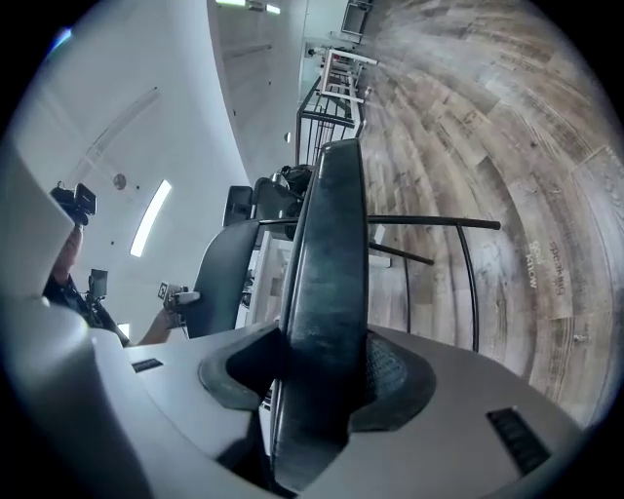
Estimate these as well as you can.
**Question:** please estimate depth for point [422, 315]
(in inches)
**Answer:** 20.6

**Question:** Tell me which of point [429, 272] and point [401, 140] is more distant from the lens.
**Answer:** point [401, 140]

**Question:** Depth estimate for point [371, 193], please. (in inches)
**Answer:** 50.7

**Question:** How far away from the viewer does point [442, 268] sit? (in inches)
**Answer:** 18.7

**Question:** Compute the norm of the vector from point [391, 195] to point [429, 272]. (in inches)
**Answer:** 24.8

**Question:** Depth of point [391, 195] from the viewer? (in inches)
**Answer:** 37.0

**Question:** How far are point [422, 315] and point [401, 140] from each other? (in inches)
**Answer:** 44.0

